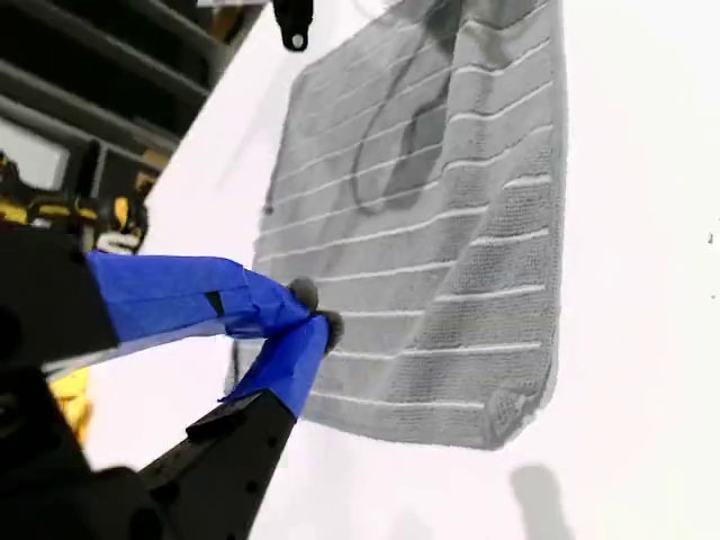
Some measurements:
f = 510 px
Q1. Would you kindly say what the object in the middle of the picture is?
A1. It is a grey towel with white stripes.

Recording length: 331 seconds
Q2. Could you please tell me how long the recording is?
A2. 331 seconds

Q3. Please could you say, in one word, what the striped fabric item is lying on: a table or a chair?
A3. Table

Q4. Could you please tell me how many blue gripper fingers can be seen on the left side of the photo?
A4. Two blue fingers

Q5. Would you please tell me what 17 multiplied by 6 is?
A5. 17 multiplied by 6 is 102.

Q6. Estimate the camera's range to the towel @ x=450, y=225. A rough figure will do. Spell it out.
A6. twenty-six centimetres

